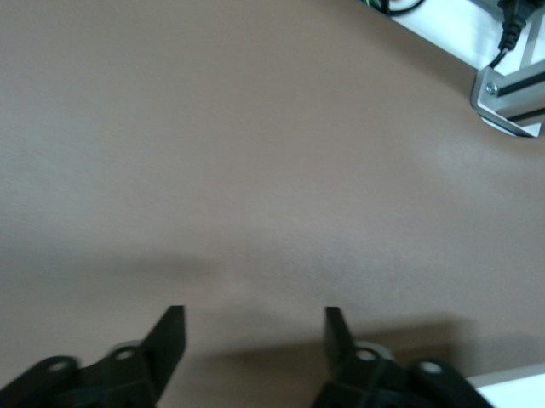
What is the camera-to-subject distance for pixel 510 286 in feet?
1.039

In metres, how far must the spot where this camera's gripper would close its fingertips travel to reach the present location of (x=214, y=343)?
0.086

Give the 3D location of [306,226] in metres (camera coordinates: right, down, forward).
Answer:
(0.024, 0.015, 0.258)

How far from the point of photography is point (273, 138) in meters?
0.253

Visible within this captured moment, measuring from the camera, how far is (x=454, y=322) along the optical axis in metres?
0.296

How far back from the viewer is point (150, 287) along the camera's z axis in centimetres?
22.4

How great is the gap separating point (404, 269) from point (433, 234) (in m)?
0.043

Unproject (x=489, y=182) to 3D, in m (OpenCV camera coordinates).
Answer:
(0.205, -0.024, 0.313)

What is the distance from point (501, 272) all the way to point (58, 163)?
38.3 centimetres

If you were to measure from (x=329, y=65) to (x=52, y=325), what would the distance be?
0.899 ft

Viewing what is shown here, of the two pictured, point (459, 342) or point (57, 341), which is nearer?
point (57, 341)

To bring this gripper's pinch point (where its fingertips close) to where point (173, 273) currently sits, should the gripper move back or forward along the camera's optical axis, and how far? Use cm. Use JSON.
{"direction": "forward", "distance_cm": 6.4}

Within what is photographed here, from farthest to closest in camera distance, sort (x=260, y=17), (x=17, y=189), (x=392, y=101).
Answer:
(x=392, y=101) → (x=260, y=17) → (x=17, y=189)

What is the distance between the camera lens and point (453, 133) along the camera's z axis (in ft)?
0.994

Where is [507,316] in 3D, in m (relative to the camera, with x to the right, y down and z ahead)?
(0.224, 0.105, 0.315)

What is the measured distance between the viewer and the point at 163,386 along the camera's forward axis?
0.126 m

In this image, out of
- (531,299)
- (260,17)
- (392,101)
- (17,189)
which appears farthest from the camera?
(531,299)

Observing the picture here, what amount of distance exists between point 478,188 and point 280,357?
0.777 ft

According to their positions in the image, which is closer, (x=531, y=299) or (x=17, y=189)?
(x=17, y=189)

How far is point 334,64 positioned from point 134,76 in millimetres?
154

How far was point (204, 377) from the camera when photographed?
0.232 m

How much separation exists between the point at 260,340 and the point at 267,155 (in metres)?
0.138

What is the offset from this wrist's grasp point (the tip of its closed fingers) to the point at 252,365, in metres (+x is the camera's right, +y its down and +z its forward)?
(-0.006, 0.054, 0.078)

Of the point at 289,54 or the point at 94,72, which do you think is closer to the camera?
the point at 94,72

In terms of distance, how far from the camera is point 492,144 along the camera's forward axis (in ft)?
1.037

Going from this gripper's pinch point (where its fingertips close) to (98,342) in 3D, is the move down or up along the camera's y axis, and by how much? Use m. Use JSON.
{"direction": "down", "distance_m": 0.026}

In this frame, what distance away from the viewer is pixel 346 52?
27.3cm
